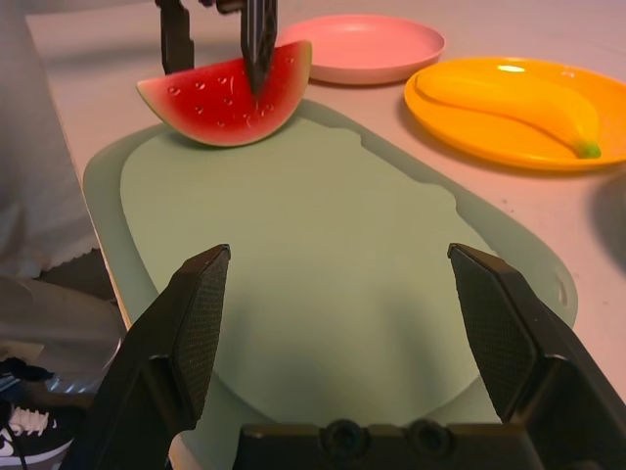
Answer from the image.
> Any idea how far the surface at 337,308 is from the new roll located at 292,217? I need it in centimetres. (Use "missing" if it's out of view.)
missing
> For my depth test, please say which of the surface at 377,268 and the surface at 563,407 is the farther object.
The surface at 377,268.
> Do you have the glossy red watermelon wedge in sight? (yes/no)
Yes.
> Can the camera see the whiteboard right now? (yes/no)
No.
